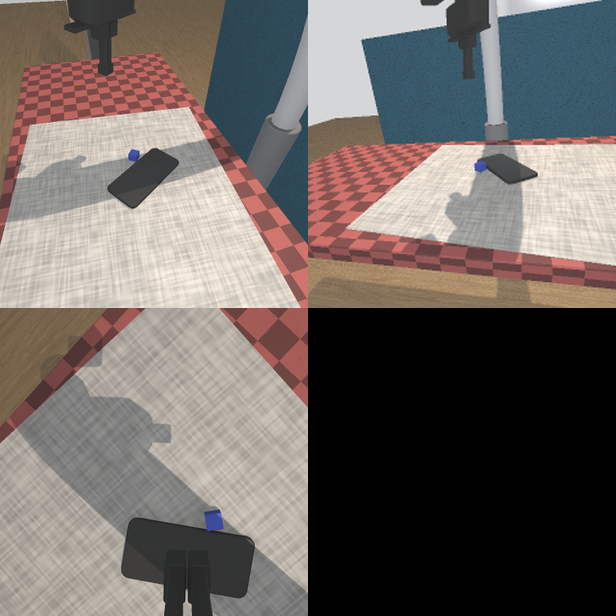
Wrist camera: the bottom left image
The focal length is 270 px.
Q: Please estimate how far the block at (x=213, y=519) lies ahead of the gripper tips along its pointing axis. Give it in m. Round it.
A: 0.19 metres
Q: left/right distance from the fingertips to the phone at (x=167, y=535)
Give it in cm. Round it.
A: 2 centimetres left
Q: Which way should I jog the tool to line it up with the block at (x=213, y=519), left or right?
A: Right
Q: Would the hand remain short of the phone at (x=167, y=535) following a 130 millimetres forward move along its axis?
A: Yes
